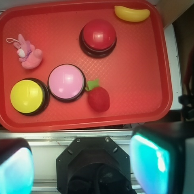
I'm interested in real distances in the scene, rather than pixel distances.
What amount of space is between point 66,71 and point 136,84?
0.170 meters

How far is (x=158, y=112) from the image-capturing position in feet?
1.071

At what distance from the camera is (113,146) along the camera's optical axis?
0.272m

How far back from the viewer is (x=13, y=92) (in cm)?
26.2

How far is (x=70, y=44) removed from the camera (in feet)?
1.033

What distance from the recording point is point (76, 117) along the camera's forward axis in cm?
30.5

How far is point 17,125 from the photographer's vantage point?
282 mm

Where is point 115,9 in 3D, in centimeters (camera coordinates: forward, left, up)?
(33.2, -4.6, 21.8)

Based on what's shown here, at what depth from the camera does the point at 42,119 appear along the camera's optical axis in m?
0.295

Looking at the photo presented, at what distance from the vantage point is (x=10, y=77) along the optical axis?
29.1cm

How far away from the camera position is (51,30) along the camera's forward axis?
1.020 ft

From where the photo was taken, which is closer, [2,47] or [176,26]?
[2,47]

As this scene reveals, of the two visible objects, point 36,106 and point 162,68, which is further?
point 162,68

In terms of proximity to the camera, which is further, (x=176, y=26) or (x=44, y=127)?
(x=176, y=26)

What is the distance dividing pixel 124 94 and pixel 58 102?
15.5cm

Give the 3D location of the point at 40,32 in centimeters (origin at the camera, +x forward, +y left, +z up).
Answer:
(30.7, 13.5, 15.7)

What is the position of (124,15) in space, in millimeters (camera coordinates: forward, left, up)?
(327, -68, 199)

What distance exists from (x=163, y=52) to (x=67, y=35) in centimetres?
24.0

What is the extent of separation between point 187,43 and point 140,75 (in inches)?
6.14

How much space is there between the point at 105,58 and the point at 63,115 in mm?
168
